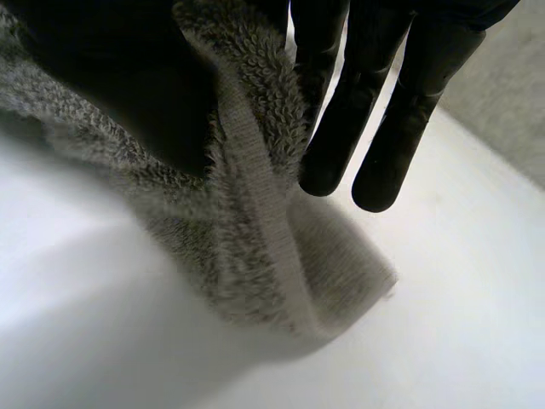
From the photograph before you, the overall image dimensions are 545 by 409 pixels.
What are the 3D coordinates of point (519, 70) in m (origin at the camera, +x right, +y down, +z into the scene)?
(0.391, -0.206, 0.520)

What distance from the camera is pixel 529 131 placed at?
529 millimetres

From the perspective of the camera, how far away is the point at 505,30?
0.519 metres

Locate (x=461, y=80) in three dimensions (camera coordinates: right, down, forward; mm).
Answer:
(333, -209, 574)

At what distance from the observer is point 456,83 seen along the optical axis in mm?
581

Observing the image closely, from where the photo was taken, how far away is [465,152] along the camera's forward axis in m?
0.496

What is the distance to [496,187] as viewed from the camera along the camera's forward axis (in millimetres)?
444

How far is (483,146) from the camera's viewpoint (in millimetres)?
558

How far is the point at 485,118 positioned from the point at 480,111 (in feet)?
0.051

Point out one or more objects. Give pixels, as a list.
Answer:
- towel (263, 222)

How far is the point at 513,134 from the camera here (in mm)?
544

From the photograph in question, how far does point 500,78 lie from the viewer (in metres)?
0.538

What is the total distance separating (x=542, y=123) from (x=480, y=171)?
16.0 centimetres
